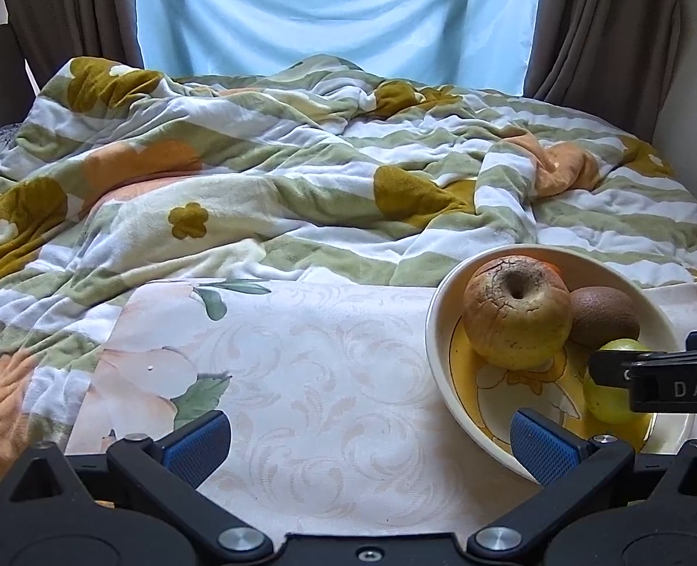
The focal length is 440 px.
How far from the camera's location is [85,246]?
0.641 meters

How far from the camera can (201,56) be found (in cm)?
128.5

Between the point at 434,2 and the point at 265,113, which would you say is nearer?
the point at 265,113

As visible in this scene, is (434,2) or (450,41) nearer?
(434,2)

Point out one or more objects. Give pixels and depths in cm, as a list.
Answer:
- rumpled striped flower blanket [253,181]: 67.1 cm
- wrinkled apple [516,313]: 23.3 cm
- bowl [440,327]: 26.8 cm

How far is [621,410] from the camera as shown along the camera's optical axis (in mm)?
215

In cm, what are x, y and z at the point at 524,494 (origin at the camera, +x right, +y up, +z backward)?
(10.0, -12.0, -21.4)

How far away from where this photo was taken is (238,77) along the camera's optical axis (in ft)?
3.711

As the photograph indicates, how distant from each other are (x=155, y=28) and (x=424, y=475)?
153.3 centimetres

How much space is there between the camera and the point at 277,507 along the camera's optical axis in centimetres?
21.3

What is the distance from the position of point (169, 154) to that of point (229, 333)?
0.576m

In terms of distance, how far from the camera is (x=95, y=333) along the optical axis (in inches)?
20.83

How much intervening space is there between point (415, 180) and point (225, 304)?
1.478 feet

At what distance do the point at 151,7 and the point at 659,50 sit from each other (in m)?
1.596

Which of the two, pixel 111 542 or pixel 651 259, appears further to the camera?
pixel 651 259

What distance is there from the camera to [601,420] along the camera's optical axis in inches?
9.07

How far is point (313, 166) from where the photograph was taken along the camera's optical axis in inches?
28.97

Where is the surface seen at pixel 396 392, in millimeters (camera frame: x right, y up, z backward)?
(30, -68, -266)
